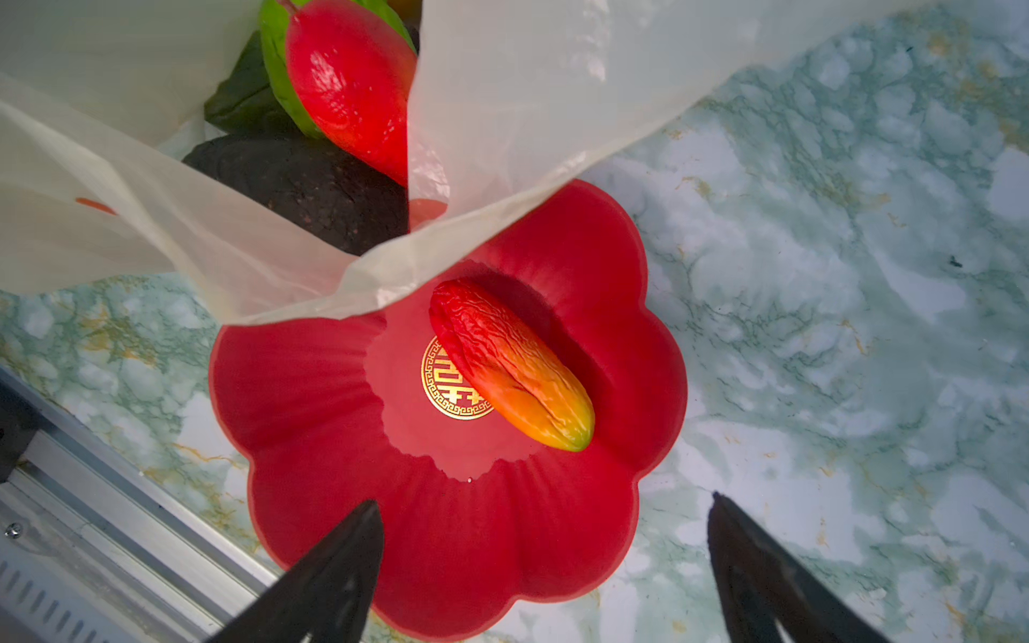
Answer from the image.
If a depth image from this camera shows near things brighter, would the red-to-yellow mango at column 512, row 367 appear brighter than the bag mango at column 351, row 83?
no
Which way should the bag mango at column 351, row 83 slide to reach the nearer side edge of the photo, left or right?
left
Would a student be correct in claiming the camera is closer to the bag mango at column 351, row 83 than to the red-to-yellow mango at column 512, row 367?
yes
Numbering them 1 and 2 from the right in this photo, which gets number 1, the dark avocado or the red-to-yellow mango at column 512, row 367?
the red-to-yellow mango
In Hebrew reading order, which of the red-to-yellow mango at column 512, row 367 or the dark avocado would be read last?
the dark avocado
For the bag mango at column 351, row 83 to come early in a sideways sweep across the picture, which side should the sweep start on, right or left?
left
